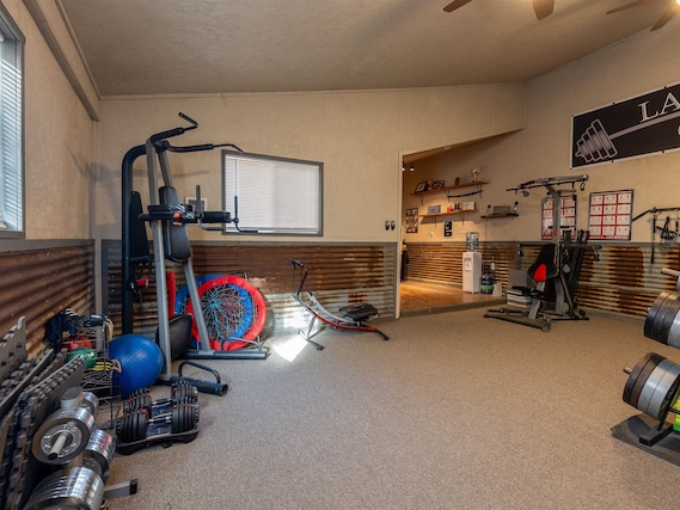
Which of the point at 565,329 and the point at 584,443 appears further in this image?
the point at 565,329

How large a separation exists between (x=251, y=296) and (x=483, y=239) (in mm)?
5343

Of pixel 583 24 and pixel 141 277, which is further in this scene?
pixel 583 24

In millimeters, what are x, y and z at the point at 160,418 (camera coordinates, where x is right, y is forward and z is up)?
(-1075, 2097, -984)

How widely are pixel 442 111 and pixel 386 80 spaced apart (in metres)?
1.22

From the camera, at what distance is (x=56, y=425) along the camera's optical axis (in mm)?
1226

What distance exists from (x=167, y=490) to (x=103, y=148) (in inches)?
139

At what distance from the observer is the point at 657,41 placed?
15.3 feet

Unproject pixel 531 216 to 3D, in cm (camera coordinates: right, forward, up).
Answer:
(356, 632, 71)

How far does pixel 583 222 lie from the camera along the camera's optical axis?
5612mm

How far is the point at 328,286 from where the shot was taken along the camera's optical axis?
4732 millimetres

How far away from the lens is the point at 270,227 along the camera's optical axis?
14.6 ft

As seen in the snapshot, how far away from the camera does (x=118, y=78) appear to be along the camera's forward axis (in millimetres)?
3485

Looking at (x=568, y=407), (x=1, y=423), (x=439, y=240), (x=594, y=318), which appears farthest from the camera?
(x=439, y=240)

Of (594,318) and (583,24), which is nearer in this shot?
(583,24)

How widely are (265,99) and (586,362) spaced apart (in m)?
4.60

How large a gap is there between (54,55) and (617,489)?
4.38m

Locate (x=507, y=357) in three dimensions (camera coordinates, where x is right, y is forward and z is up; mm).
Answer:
(1713, 3478, -1049)

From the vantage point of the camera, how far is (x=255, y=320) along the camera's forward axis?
151 inches

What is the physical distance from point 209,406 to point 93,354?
2.70 ft

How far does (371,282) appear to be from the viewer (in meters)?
5.02

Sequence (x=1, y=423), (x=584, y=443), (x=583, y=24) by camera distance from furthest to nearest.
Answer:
(x=583, y=24) > (x=584, y=443) > (x=1, y=423)

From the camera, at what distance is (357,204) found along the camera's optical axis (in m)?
4.88
